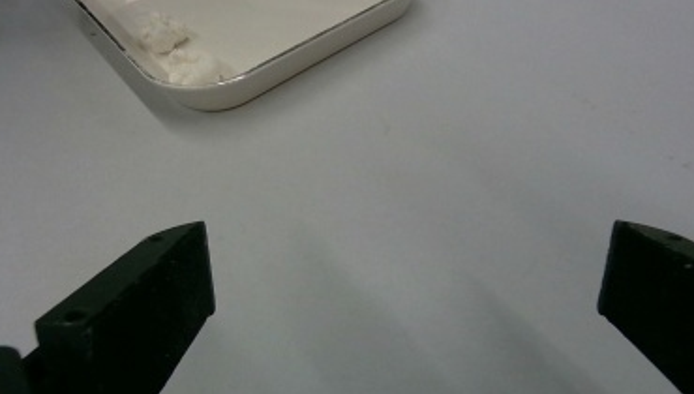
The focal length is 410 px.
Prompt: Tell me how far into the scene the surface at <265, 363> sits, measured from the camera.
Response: ~11.7 cm

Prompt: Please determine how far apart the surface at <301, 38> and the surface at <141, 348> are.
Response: ~17.0 cm

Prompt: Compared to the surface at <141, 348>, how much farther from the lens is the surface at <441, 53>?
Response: ~13.0 cm

